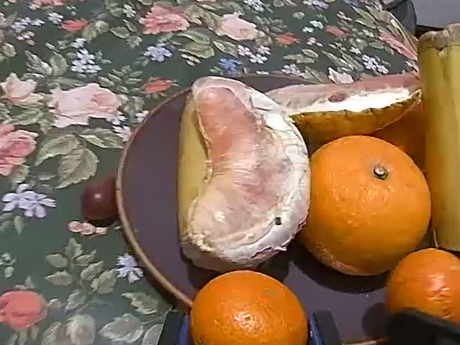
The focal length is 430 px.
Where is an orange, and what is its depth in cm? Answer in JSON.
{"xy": [368, 193], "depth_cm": 17.5}
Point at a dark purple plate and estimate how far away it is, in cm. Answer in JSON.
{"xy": [148, 165], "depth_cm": 22.0}
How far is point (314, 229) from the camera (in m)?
0.182
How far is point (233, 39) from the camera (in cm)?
36.4
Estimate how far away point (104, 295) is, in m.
0.175
